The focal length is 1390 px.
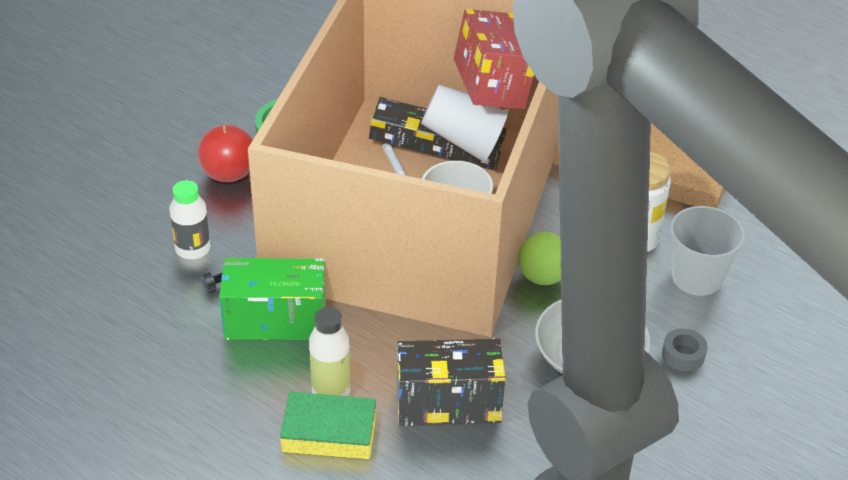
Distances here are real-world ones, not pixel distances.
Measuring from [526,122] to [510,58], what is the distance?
12.2 cm

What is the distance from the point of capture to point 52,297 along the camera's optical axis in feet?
5.644

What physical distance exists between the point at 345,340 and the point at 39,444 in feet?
1.186

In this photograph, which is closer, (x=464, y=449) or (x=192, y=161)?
(x=464, y=449)

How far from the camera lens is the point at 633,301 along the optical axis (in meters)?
1.239

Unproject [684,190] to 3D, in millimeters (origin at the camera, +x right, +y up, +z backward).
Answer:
(347, 66, -1856)

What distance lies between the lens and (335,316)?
1537mm

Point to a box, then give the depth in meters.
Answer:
(450, 381), 1.537 meters

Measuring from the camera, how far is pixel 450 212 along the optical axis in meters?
1.569

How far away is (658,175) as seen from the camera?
1.721 metres

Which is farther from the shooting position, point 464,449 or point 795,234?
point 464,449

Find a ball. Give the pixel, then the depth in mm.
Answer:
(541, 258), 1709 mm

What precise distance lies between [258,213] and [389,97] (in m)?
0.405

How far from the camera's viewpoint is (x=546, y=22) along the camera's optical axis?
1.082 metres

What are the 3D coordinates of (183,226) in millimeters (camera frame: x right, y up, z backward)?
(-300, 17, -1735)

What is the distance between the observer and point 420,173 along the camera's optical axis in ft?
6.231

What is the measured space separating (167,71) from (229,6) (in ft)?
0.610

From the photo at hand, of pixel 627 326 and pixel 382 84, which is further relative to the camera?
pixel 382 84

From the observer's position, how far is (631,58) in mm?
1045
